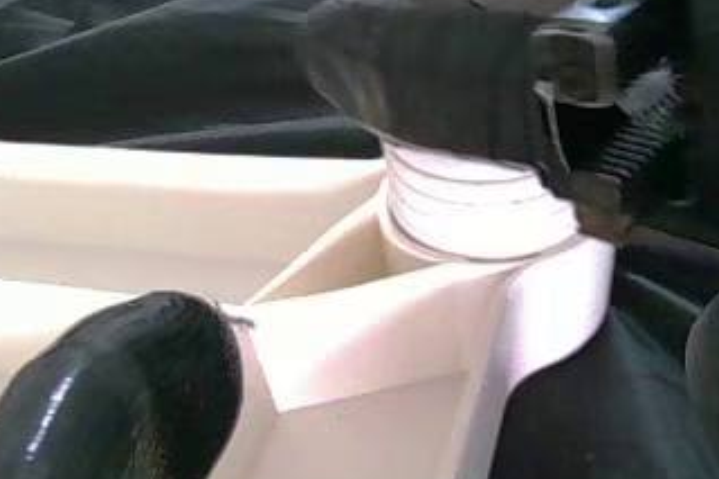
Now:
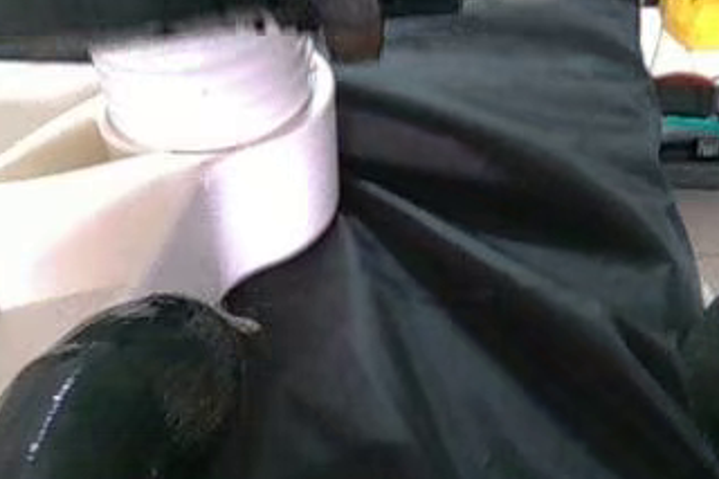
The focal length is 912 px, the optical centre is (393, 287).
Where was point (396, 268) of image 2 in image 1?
[676, 368]
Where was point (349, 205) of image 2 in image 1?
[617, 299]
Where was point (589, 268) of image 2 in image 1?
out of view
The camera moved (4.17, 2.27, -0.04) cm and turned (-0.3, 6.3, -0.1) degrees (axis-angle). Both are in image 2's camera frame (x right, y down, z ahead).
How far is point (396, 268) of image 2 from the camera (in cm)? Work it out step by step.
Same point in image 1: (676, 368)
Lens distortion: small
Without the rotation = (676, 368) rotated by (0.3, -6.3, 0.1) degrees = (569, 361)
Disparity in x = 569 − 396 = 173 px
Pixels from centre = 569 − 393 = 176 px
Depth = (focal length × move right − pixels from centre × move ahead) ÷ disparity = (912 × 4.17 − 176 × (-0.04)) ÷ 173 = (3803.04 − (-7.04)) ÷ 173 = 3810.08 ÷ 173 = 22.0 cm
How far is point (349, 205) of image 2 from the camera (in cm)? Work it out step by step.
Same point in image 1: (617, 299)
Lens distortion: small
Without the rotation = (617, 299) rotated by (0.3, -6.3, 0.1) degrees = (513, 294)
Disparity in x = 513 − 349 = 164 px
Pixels from centre = 513 − 393 = 120 px
Depth = (focal length × move right − pixels from centre × move ahead) ÷ disparity = (912 × 4.17 − 120 × (-0.04)) ÷ 164 = (3803.04 − (-4.8)) ÷ 164 = 3807.84 ÷ 164 = 23.2 cm
